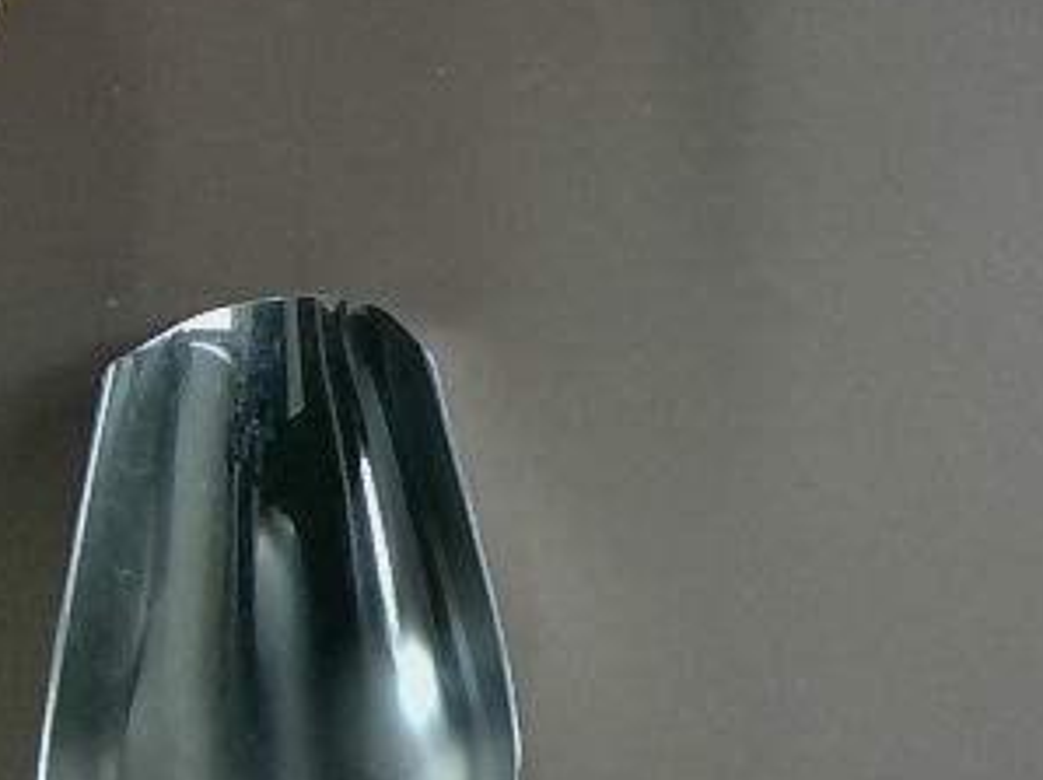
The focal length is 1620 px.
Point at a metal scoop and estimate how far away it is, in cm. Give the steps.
Position in the image: (281, 655)
Edge pixels: (43, 711), (516, 711)
Size in pixels = 516 − 43 = 473 px
Real size ≈ 9.7 cm
Depth = focal length × real size ÷ size in pixels = 1620 × 9.7 ÷ 473 = 33.2 cm
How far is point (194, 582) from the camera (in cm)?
34.2
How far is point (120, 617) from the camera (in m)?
0.338
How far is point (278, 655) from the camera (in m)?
0.343
